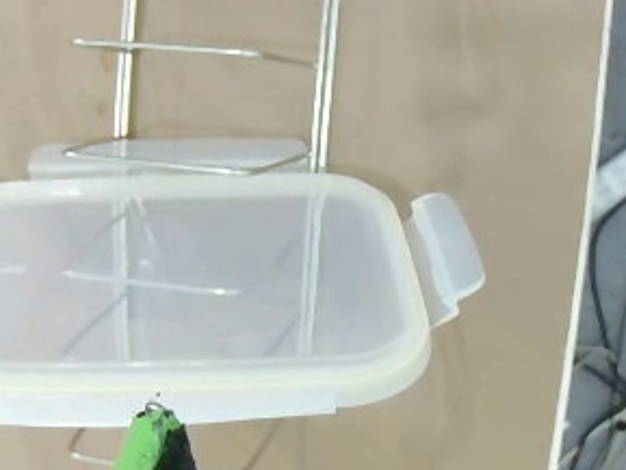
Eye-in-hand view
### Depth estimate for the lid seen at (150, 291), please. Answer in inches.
10.2 inches

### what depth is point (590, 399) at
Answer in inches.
50.5 inches

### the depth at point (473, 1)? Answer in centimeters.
32.4 centimeters

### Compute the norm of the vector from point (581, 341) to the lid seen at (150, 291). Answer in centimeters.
113.7 centimeters

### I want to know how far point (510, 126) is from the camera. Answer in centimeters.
33.2 centimeters

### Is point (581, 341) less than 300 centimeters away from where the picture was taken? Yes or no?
yes

